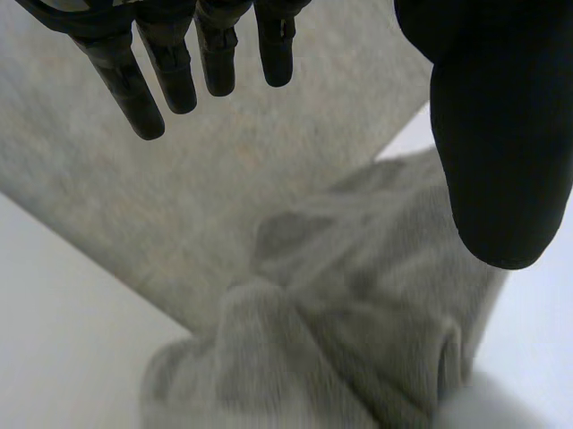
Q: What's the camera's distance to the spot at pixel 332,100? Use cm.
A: 53.9 centimetres
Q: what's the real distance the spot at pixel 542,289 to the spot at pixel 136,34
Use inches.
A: 20.3 inches
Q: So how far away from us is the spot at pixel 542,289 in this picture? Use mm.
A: 207 millimetres
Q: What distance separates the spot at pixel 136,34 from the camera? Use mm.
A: 457 millimetres
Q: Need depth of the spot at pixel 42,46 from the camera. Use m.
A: 0.436 metres
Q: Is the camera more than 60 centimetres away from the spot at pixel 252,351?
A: no
